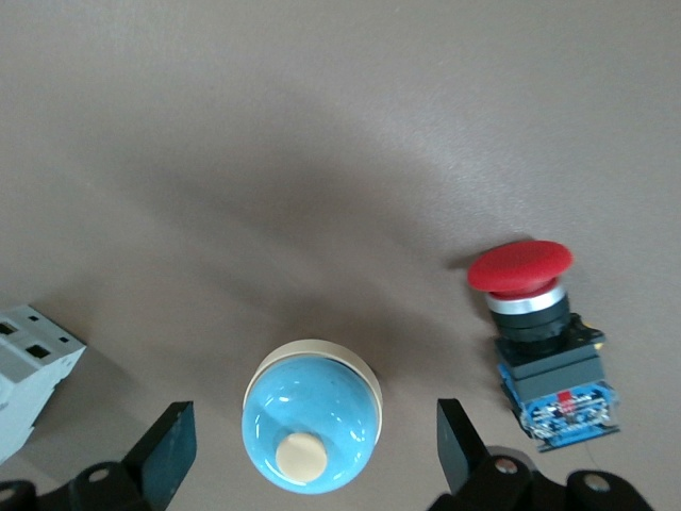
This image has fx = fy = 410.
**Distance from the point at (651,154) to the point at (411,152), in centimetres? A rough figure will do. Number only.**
10

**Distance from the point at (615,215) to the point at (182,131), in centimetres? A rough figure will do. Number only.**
19

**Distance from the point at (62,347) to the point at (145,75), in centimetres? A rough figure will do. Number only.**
13

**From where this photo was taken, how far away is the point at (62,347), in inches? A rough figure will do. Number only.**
7

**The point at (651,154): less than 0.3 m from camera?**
yes

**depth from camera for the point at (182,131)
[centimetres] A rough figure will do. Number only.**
18

